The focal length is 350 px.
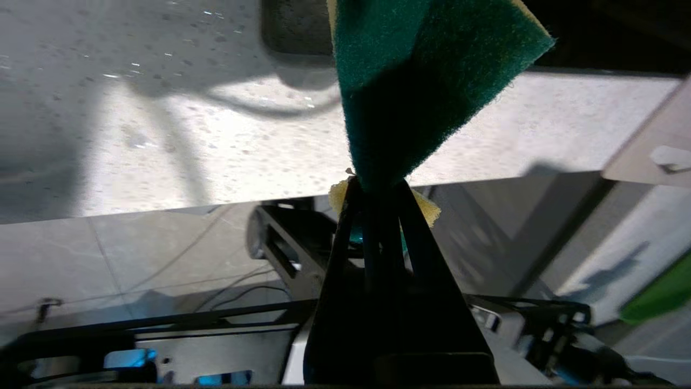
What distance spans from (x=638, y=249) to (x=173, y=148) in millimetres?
700

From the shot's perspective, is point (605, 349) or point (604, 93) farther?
point (605, 349)

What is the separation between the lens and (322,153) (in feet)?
0.793

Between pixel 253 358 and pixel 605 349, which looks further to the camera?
pixel 605 349

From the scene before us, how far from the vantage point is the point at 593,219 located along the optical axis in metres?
0.523

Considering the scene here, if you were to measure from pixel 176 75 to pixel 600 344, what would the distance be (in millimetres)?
684

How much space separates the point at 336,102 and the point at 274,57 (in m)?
0.047

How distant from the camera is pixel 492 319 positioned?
1.576 feet

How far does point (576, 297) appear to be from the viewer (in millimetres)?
618

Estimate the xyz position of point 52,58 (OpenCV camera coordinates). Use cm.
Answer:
(-13.4, -6.5, 15.9)

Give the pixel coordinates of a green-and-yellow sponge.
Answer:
(426, 81)

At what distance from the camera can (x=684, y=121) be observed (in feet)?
1.216

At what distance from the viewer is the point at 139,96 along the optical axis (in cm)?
18.1

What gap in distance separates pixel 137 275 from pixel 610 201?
150.4cm

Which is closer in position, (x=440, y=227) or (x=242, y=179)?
(x=242, y=179)

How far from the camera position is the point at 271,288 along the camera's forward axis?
5.394 feet

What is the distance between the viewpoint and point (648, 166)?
1.325ft

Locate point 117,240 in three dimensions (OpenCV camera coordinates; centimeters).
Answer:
(-83.3, 14.4, 127.6)
